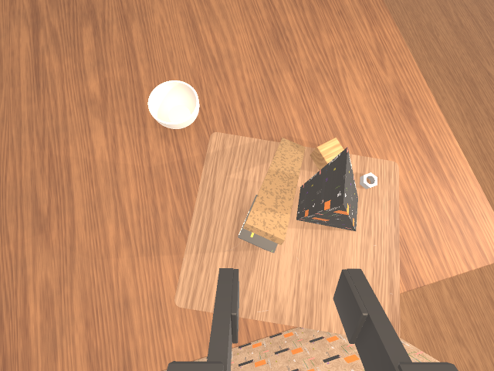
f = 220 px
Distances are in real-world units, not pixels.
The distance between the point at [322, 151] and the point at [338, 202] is 17.8 cm.
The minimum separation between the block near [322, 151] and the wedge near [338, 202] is 3.4 cm.
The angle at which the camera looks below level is 76 deg.
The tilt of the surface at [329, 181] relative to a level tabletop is 90 deg.
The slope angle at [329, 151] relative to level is 0 deg.
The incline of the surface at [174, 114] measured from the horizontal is 0 deg.
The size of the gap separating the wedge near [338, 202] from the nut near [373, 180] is 2.4 cm.
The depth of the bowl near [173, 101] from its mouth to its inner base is 4.2 cm.
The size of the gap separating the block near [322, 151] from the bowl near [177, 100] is 22.4 cm.
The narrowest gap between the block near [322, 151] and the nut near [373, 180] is 4.7 cm.
